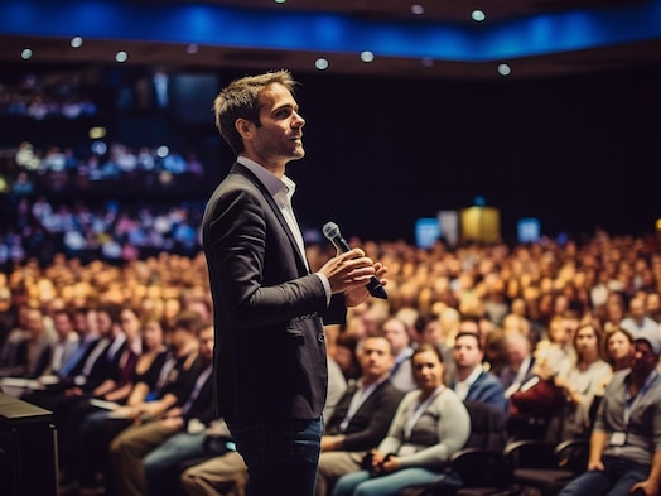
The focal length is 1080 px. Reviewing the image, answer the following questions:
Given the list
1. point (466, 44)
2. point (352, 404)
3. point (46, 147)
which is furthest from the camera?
point (46, 147)

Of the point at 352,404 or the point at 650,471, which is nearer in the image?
the point at 650,471

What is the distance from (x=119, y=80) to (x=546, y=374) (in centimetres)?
1247

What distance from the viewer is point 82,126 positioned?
54.2 ft

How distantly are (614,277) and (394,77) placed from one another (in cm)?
719

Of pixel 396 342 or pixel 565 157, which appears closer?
pixel 396 342

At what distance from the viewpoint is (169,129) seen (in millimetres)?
17254

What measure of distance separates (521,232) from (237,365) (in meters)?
17.4

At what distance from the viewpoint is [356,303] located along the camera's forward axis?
96.5 inches

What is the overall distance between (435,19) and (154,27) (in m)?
3.48

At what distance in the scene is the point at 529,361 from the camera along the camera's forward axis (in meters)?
6.15

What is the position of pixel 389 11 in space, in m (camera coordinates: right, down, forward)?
(0.63, -2.53, 11.61)

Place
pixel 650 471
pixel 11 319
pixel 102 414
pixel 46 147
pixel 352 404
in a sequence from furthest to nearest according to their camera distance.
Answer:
pixel 46 147 → pixel 11 319 → pixel 102 414 → pixel 352 404 → pixel 650 471

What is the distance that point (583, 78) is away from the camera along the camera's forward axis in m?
18.8

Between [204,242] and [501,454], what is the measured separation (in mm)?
3268

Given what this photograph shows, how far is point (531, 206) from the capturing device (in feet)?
63.6

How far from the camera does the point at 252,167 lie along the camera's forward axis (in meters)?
2.31

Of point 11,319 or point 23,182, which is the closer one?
point 11,319

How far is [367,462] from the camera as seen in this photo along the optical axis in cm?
528

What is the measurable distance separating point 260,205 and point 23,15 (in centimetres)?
861

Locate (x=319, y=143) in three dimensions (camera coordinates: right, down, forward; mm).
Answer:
(-178, -1733, 17952)

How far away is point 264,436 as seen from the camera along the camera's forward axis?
222 cm

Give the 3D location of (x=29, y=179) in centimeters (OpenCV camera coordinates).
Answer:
(-457, -103, 1645)
